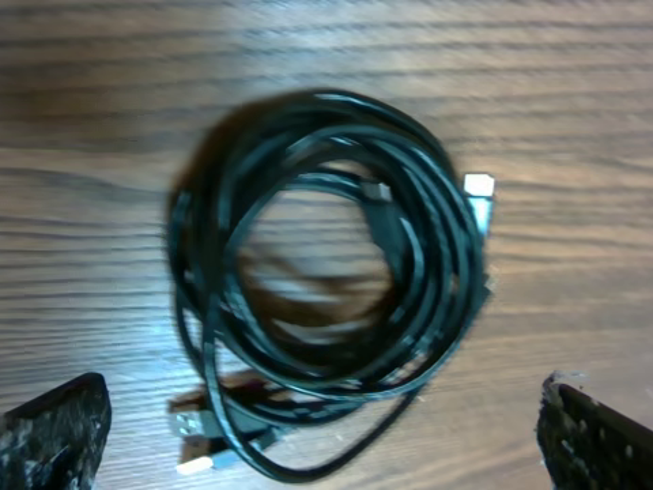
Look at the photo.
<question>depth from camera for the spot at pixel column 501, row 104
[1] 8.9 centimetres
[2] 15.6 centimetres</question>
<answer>2</answer>
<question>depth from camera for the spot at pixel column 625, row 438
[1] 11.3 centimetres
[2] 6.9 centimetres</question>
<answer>2</answer>
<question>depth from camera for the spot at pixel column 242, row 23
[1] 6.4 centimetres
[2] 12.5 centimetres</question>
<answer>2</answer>
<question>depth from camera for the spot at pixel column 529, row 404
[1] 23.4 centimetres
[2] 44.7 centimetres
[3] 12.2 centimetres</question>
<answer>1</answer>
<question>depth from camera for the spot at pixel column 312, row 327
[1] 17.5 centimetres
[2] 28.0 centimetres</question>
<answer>1</answer>
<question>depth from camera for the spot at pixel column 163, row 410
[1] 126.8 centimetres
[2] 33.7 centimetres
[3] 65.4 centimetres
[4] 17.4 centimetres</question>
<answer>4</answer>
